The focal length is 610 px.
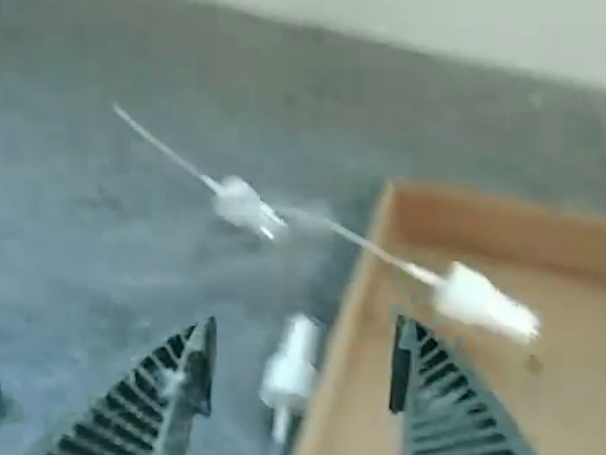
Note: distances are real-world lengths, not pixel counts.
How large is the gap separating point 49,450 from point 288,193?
10.34 inches

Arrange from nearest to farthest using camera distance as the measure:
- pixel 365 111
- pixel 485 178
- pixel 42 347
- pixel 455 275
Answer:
pixel 455 275 < pixel 42 347 < pixel 485 178 < pixel 365 111

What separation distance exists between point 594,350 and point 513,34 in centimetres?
21.1

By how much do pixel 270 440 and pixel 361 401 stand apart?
0.04 metres

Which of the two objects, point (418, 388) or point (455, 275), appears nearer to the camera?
point (418, 388)

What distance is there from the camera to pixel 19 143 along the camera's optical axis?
381 millimetres

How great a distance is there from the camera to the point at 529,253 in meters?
0.30

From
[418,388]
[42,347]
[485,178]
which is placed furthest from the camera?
[485,178]

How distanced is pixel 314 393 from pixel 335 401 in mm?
12

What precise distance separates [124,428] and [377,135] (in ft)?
0.96

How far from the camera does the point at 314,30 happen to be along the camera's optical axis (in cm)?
43.2

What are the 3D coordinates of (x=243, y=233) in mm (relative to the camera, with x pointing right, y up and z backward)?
(-32, -3, -325)

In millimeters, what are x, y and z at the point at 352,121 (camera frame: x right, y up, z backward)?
(30, 65, -373)

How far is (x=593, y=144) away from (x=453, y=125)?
76mm

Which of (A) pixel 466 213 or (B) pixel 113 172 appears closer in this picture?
(A) pixel 466 213

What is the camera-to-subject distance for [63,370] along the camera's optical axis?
0.929 ft

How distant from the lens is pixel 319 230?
0.32m

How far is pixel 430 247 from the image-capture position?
314 millimetres

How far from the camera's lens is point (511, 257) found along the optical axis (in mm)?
307

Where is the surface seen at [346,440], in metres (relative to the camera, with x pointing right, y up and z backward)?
(0.018, -0.089, -0.256)

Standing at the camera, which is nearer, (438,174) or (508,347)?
(508,347)

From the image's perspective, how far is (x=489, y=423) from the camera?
101 mm

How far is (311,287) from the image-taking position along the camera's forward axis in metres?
0.30
